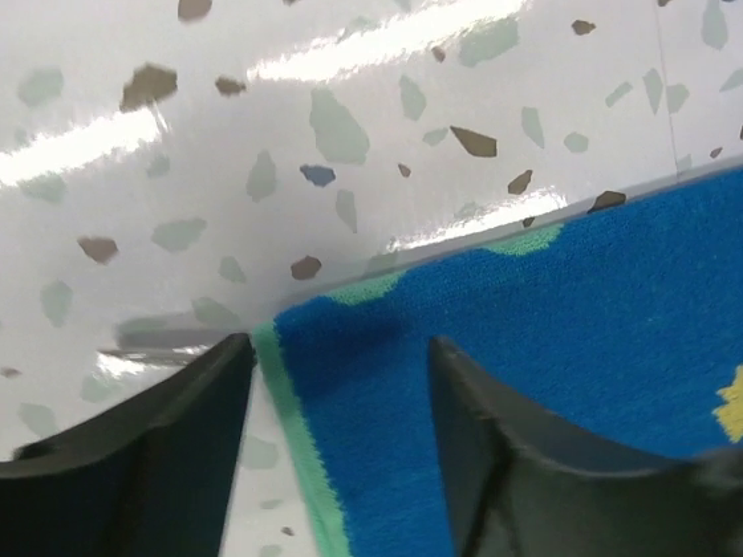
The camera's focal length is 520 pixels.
How far do the fingertips need to slide left or right to match up with the towel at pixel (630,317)?
a) left 0.110 m
b) right 0.110 m

b) right 0.110 m

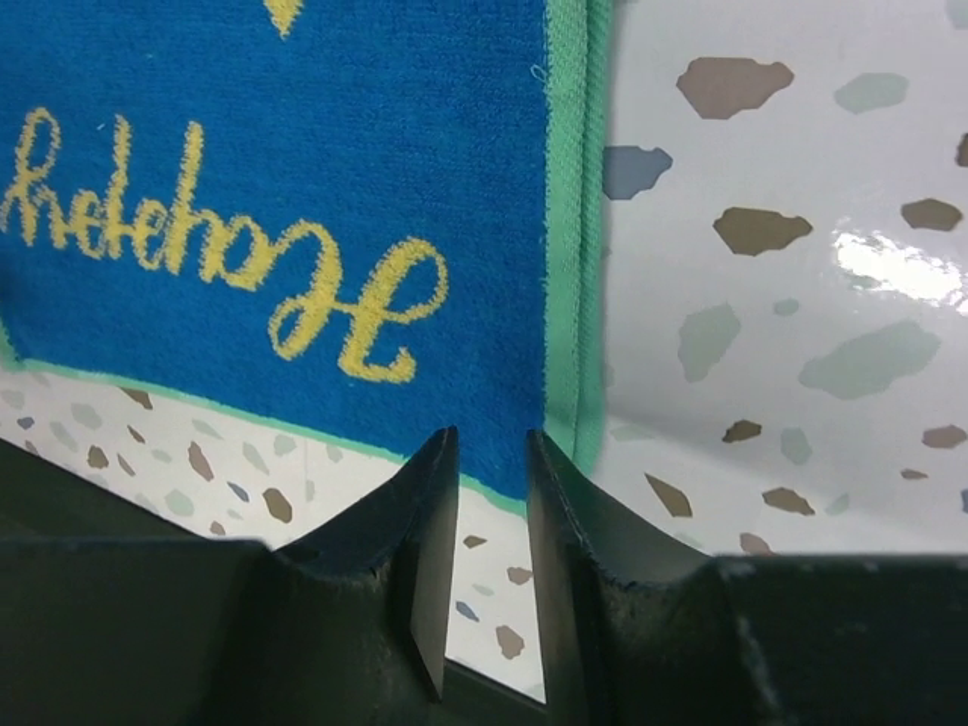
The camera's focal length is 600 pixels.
How far do the fingertips need to slide left or right to match up with the towel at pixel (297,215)?
a) right 0.054 m
b) left 0.054 m

b) left 0.054 m

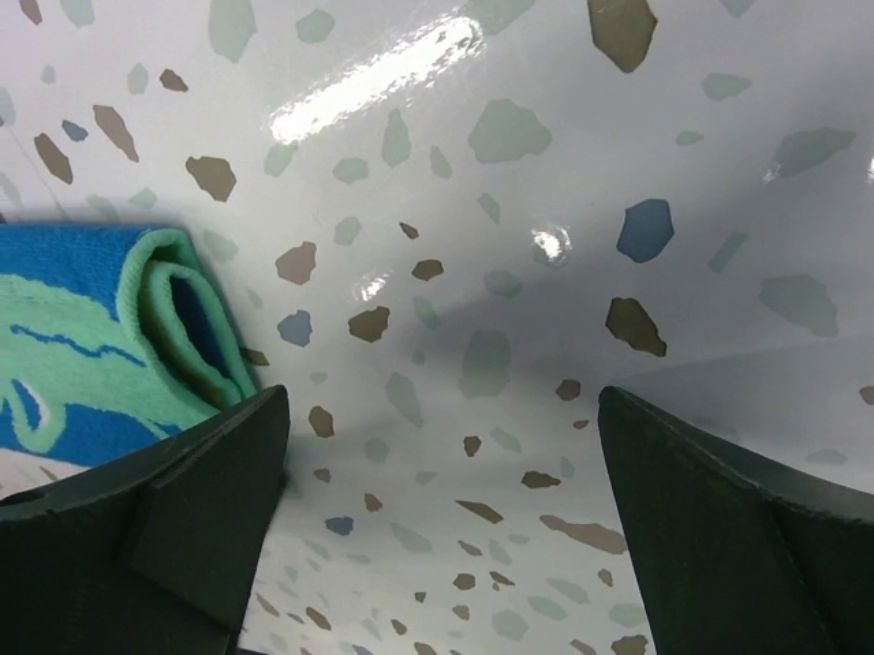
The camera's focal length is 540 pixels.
How far do the fingertips need to slide left or right to match up with the towel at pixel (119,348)?
a) right 0.132 m
b) left 0.132 m

b) left 0.132 m

